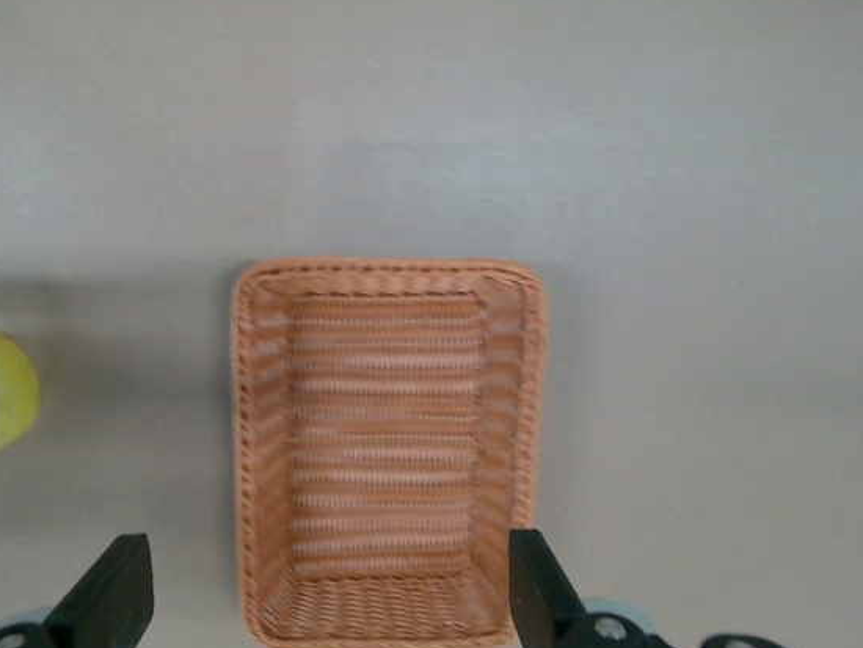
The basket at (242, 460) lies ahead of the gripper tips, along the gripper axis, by 33 centimetres.
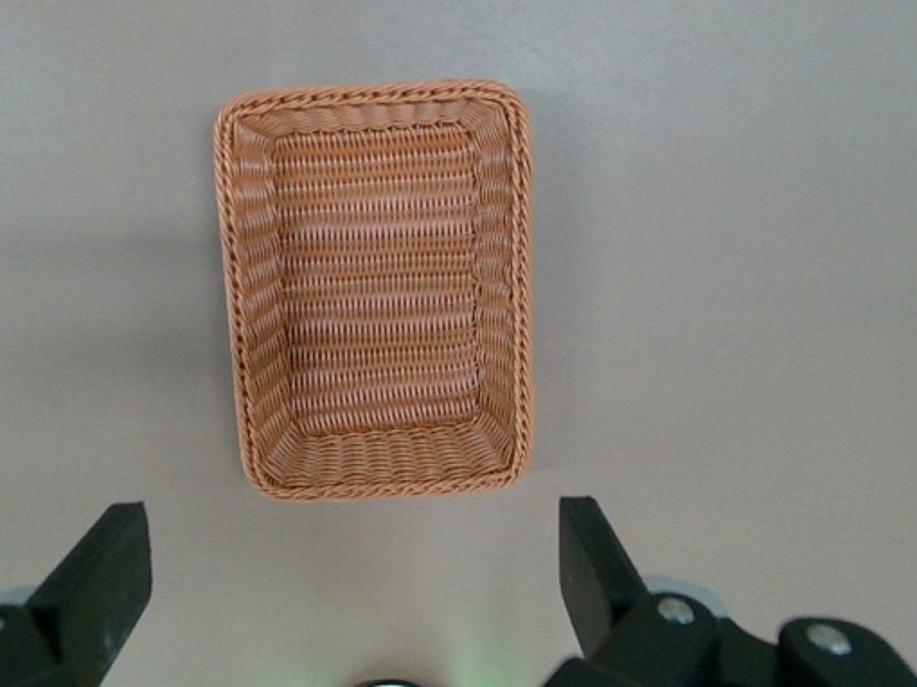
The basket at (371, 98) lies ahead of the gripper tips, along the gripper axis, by 40 centimetres.
